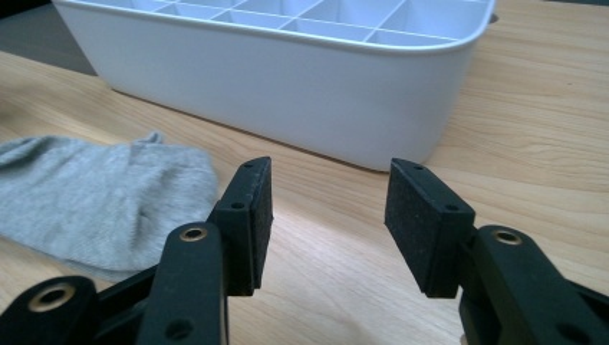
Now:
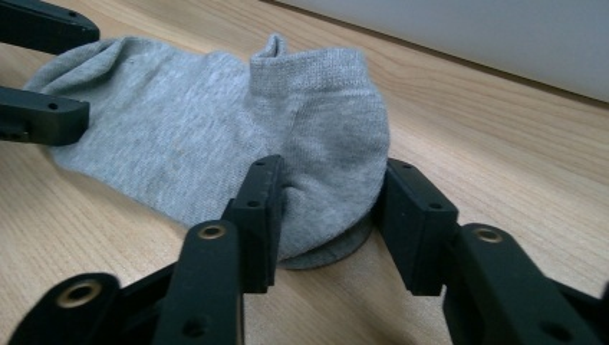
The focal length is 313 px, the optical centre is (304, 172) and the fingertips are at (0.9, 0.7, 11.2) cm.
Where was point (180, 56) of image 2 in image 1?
[90, 148]
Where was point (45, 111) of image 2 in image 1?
out of view
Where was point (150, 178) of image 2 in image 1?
[47, 231]
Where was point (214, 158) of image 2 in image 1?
[97, 212]
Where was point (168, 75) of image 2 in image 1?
[79, 161]
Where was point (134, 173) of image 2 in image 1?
[35, 228]
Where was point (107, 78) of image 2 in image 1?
[26, 163]
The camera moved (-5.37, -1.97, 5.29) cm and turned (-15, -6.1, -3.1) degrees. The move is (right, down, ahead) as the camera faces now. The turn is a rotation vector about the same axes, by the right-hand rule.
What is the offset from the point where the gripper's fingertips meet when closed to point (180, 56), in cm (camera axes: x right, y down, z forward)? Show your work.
In image 1: (90, 148)
Lens distortion: small
Without the rotation = (90, 148) rotated by (15, 6.1, 3.1) degrees = (129, 55)
Disparity in x = 129 − 180 = -51 px
Pixels from centre = 129 − 304 = -175 px
Depth = (focal length × move right − pixels from centre × move ahead) ÷ disparity = (313 × (-5.37) − (-175) × 5.29) ÷ (-51) = (-1680.81 − (-925.75)) ÷ (-51) = -755.06 ÷ (-51) = 14.8 cm
Right of the camera = (x − centre x) × depth ÷ focal length = (180 − 304) × 14.8 ÷ 313 = -5.9 cm
Down from the camera = (y − centre y) × depth ÷ focal length = (56 − 172) × 14.8 ÷ 313 = -5.5 cm
From the fingertips = (right, down, depth) − fingertips = (-5.9, -5.5, 14.8) − (0.9, 0.7, 11.2) = (-6.8, -6.2, 3.6) cm
Between the fingers? no
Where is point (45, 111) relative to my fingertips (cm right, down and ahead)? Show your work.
In image 1: out of view, so can't triangulate
Depth by eye ≈ 11.6 cm
Right of the camera = (x − centre x) × depth ÷ focal length = (45 − 304) × 11.6 ÷ 313 = -9.6 cm
Down from the camera = (y − centre y) × depth ÷ focal length = (111 − 172) × 11.6 ÷ 313 = -2.3 cm
From the fingertips = (right, down, depth) − fingertips = (-9.6, -2.3, 11.6) − (0.9, 0.7, 11.2) = (-10.5, -3.0, 0.4) cm
Between the fingers? no
